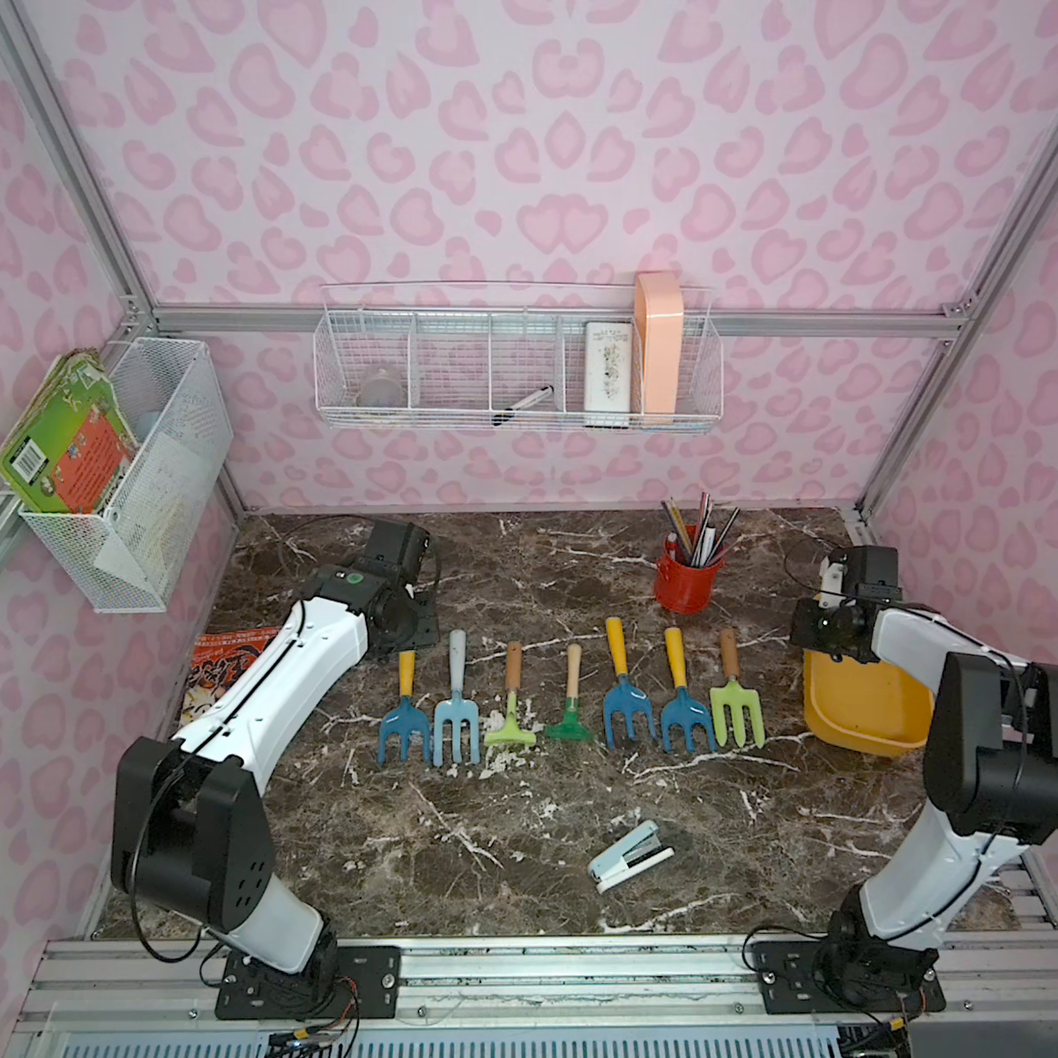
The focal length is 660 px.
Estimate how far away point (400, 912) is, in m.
0.804
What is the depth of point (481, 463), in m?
1.204
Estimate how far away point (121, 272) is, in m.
0.890
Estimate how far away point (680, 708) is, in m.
0.970
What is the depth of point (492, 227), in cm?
89.8
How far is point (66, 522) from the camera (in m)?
0.699
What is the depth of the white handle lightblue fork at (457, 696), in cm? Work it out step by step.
Edge pixels: (457, 629), (457, 762)
True size ≈ 20.7 cm
Size in the image = 762 - 629 = 133 px
Depth = focal length * true size / size in the image = 660 * 20.7 / 133 = 102.7 cm
